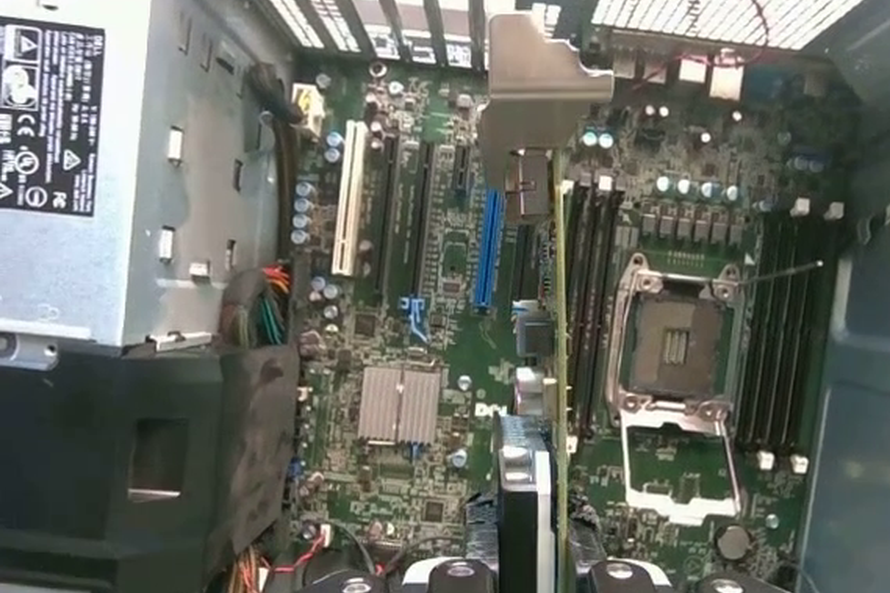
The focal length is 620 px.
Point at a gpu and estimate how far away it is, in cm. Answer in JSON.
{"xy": [524, 492], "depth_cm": 12.8}
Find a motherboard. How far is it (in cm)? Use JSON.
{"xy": [391, 296], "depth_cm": 35.9}
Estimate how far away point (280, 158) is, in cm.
34.3
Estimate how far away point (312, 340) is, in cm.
35.5
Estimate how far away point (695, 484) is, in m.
0.370
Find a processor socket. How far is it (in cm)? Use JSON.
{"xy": [681, 345], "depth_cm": 36.4}
